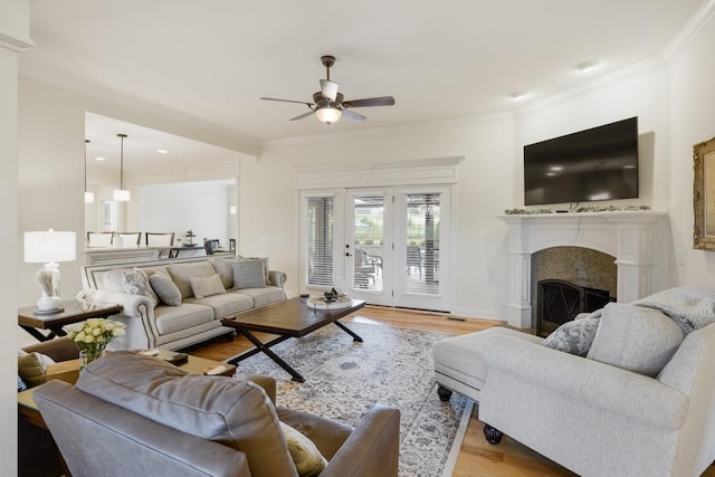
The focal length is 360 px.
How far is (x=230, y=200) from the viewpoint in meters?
11.8

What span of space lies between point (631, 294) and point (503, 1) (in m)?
2.94

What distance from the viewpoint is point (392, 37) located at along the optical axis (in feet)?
10.3

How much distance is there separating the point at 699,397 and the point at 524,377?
0.70m

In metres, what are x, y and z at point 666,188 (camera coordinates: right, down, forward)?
(2.90, -0.47, 3.42)

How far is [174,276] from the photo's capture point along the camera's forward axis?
437cm

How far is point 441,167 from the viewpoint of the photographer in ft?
18.1

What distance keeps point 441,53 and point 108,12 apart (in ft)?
9.08

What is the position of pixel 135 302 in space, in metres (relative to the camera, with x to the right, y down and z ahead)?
(-2.06, 0.59, 3.38)

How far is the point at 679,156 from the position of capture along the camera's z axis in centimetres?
318

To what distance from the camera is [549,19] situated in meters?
2.87

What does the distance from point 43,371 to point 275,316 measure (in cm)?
195

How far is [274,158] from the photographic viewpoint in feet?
22.4

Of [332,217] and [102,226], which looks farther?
[102,226]

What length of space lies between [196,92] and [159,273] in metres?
2.19

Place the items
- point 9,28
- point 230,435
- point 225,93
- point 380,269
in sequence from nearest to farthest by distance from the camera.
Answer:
point 230,435, point 9,28, point 225,93, point 380,269

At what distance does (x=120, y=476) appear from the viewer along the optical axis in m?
0.96

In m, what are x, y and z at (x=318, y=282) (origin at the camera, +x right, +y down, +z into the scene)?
(-0.69, 0.78, 6.54)

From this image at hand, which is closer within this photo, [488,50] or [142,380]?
[142,380]

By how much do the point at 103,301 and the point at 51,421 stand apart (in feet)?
9.89

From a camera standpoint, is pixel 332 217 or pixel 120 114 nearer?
pixel 120 114

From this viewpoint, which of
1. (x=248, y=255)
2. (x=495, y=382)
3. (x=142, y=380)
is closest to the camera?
(x=142, y=380)

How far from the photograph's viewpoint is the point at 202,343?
13.6ft
